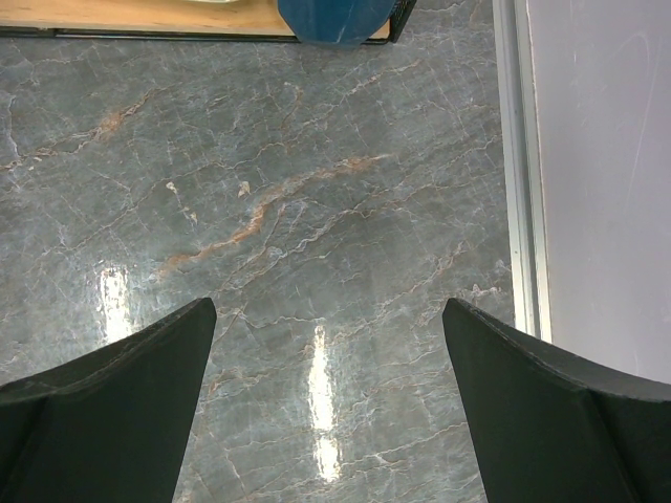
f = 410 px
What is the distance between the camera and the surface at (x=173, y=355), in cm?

11.2

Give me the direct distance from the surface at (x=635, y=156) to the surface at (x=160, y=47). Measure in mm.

307

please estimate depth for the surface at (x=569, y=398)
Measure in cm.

7.2

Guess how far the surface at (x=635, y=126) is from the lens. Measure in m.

0.242

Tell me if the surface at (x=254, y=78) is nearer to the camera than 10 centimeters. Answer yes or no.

no

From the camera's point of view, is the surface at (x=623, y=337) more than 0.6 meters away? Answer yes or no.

no

